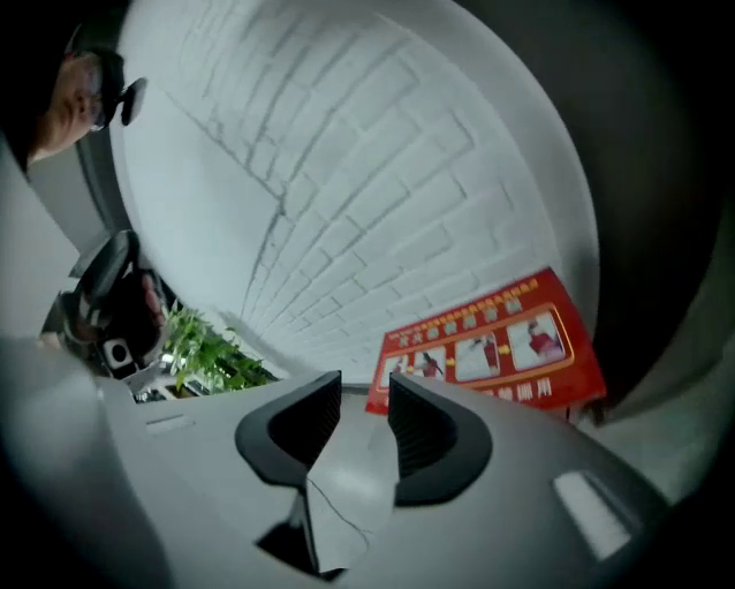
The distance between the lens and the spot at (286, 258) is 45 centimetres.
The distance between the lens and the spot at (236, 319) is 104 centimetres.
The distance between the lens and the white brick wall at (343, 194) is 28 centimetres.
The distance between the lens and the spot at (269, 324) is 84 centimetres.
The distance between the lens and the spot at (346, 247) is 36 centimetres.
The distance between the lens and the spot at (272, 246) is 44 centimetres.
